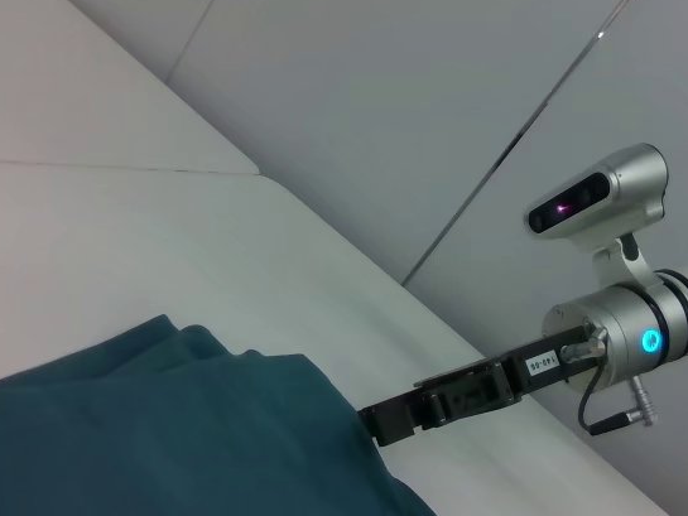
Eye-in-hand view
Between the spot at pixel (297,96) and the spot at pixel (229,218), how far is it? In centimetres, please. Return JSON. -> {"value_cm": 25.7}
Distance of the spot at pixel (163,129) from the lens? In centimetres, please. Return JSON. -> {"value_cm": 78.8}
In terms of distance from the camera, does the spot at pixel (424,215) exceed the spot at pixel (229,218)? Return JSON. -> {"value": true}
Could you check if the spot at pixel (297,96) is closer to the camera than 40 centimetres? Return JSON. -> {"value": false}
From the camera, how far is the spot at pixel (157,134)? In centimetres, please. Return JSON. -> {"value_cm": 76.2}
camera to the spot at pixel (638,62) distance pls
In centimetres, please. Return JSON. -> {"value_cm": 74.7}
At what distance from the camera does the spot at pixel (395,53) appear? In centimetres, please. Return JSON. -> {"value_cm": 83.8}
